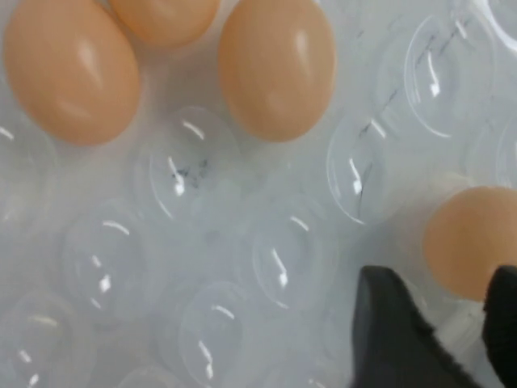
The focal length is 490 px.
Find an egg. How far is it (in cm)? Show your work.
Position in the image: (277, 46)
Endpoints: (219, 70), (335, 70)
Apparent span = 335 − 219 = 116 px
True span ≈ 4.0 cm
Depth = focal length × true span ÷ apparent span = 490 × 4.0 ÷ 116 = 16.9 cm
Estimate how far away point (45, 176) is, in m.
0.203
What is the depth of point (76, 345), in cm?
21.3
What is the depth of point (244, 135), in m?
0.201
